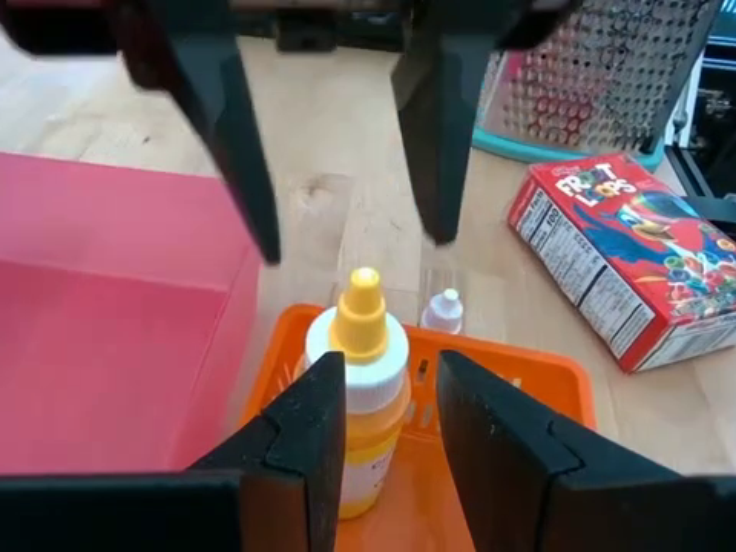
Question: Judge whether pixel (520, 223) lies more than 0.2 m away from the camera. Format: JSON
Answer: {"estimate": true}

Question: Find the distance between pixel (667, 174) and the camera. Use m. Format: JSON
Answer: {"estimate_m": 0.375}

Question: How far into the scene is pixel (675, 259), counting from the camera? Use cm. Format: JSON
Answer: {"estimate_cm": 24.5}

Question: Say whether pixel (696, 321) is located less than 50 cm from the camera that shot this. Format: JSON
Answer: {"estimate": true}

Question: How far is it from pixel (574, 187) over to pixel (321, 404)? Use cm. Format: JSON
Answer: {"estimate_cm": 25.0}

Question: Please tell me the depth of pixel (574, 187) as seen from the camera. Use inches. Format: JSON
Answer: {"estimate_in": 11.2}

